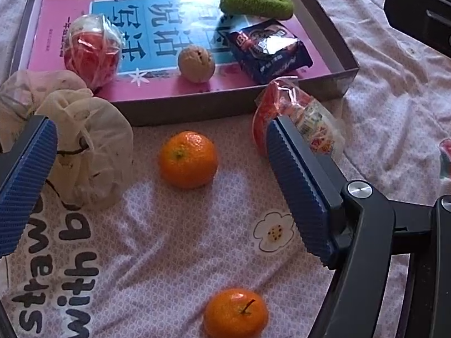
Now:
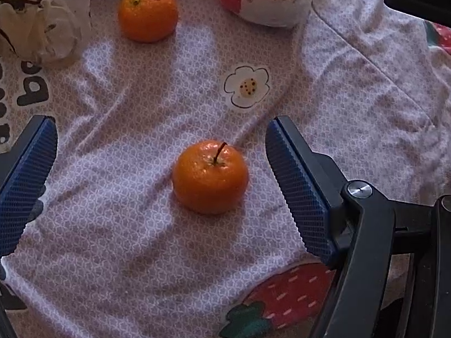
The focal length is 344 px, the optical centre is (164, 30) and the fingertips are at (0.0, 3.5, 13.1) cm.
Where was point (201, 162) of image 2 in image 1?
[231, 311]
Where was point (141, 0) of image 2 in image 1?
[185, 155]
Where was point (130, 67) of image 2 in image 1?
[169, 213]
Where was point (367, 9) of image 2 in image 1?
[390, 144]
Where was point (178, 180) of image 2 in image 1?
[209, 319]
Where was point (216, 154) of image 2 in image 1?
[245, 307]
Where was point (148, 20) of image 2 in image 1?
[189, 173]
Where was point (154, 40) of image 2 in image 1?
[192, 187]
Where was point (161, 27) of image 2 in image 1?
[201, 178]
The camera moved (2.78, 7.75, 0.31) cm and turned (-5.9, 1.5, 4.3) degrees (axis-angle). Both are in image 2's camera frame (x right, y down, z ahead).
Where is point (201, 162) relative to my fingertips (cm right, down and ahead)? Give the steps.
Same point in image 1: (231, 311)
Lens distortion: too large to triangulate
Estimated depth ≈ 15.7 cm
Right of the camera ≈ 1.8 cm
Down from the camera ≈ 6.4 cm
Offset = (right, down, depth) - fingertips = (1.8, 6.4, 15.7) - (0.0, 3.5, 13.1) = (1.8, 2.9, 2.6) cm
Between the fingers? no
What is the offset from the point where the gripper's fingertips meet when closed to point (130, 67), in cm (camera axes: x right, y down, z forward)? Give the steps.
Same point in image 1: (169, 213)
Lens distortion: too large to triangulate
Estimated depth ≈ 21.9 cm
Right of the camera = (x - centre x) · depth / focal length = (130 - 164) · 21.9 / 344 = -2.2 cm
Down from the camera = (y - centre y) · depth / focal length = (67 - 30) · 21.9 / 344 = 2.4 cm
Offset = (right, down, depth) - fingertips = (-2.2, 2.4, 21.9) - (0.0, 3.5, 13.1) = (-2.2, -1.1, 8.8) cm
Between the fingers? no
